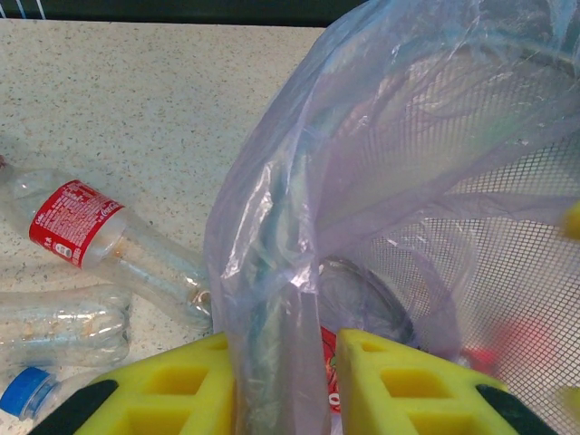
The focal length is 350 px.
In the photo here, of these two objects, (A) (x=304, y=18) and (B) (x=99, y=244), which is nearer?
(B) (x=99, y=244)

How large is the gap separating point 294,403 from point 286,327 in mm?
16

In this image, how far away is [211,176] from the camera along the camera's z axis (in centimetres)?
39.1

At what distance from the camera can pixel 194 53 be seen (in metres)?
0.447

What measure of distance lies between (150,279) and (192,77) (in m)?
0.253

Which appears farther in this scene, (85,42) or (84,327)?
(85,42)

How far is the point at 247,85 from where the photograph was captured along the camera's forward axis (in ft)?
1.496

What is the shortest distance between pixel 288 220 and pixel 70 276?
308 millimetres

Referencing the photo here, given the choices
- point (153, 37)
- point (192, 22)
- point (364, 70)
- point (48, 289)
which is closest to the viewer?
point (364, 70)

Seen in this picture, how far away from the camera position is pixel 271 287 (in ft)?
0.233

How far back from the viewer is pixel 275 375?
69 mm

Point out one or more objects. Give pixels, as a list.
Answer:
- lavender bag (381, 154)

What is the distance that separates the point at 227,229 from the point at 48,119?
0.376 meters

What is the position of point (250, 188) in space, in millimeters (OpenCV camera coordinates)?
(-9, -6, 77)

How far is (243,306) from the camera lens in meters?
0.071

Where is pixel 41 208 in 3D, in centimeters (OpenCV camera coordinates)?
(-19.2, -0.6, 26.9)

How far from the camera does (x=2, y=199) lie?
308mm

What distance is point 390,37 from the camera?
0.106m
